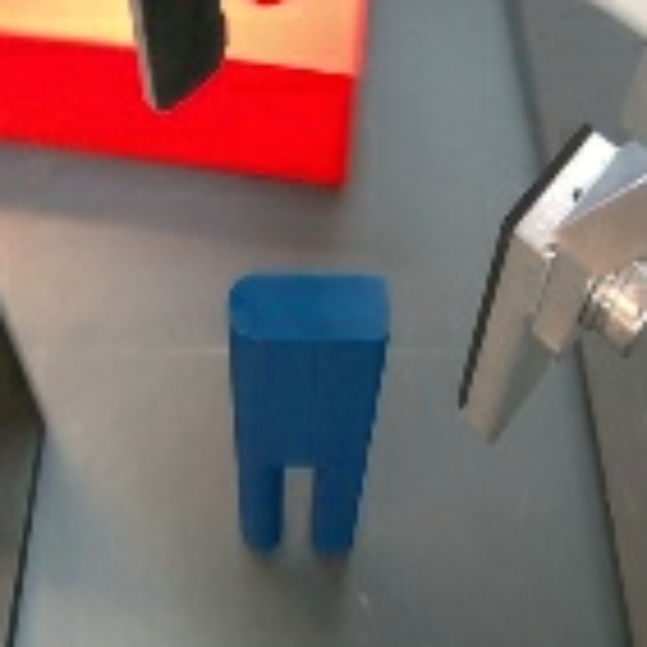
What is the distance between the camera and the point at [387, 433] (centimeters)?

27.3 centimeters.

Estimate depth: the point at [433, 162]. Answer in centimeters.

33.6 centimeters.

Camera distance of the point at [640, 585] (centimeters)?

24.0 centimeters.

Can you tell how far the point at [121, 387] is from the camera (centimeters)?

27.5 centimeters.

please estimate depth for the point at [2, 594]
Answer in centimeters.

23.0 centimeters.

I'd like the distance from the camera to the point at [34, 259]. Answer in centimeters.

29.9 centimeters.

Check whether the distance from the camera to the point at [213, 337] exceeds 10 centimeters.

Yes.

